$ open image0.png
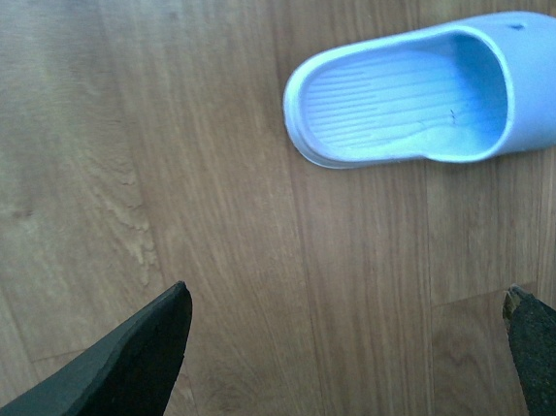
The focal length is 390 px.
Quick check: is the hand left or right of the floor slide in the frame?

Left.

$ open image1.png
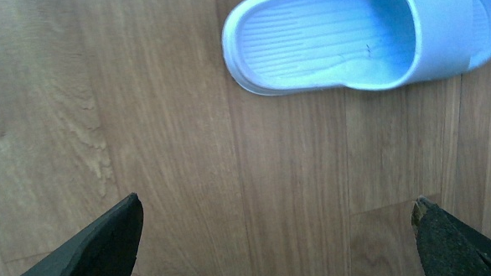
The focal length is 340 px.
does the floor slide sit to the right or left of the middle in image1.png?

Right.

